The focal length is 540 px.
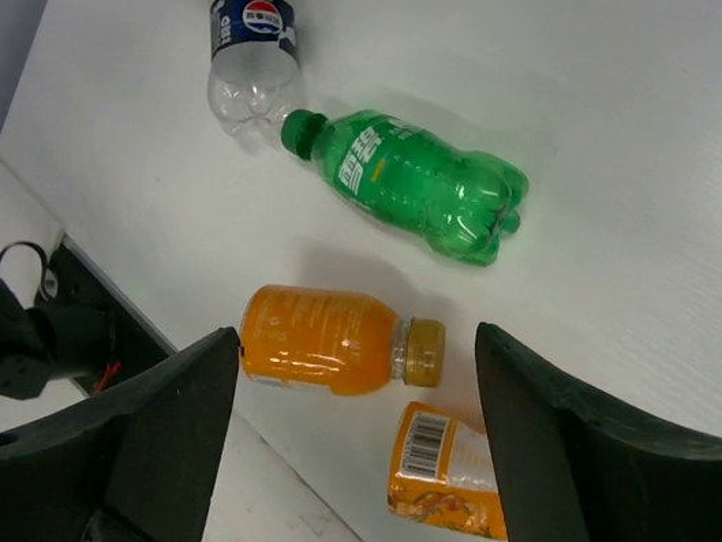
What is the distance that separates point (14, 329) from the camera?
1.243 feet

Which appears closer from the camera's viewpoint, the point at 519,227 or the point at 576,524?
the point at 576,524

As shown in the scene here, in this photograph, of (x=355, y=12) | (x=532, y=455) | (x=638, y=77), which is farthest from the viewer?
(x=355, y=12)

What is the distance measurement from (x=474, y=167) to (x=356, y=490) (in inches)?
9.10

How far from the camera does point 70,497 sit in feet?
0.224

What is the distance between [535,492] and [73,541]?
7.1 centimetres

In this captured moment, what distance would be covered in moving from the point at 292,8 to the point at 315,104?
0.067m

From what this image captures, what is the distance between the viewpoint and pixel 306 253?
0.389 m

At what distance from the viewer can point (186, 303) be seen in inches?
17.60

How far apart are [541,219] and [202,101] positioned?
28.7 cm

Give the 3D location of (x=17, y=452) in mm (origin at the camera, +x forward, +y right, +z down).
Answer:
(68, -43, 23)

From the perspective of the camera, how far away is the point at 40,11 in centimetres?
56.4

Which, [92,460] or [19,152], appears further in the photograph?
[19,152]

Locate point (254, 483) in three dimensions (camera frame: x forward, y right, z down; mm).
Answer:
(411, -81, 161)

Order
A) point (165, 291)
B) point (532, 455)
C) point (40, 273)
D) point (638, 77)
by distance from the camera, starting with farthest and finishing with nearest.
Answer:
1. point (40, 273)
2. point (165, 291)
3. point (638, 77)
4. point (532, 455)

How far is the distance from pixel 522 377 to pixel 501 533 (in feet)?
0.702

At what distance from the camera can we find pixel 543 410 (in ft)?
0.288

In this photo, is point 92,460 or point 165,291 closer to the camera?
point 92,460

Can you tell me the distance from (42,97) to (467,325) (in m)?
0.488

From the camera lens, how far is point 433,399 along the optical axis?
1.120 ft

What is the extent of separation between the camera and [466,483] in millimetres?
264

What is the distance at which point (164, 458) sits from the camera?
9.8 centimetres

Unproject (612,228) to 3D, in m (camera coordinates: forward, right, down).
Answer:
(0.291, 0.138, -0.023)
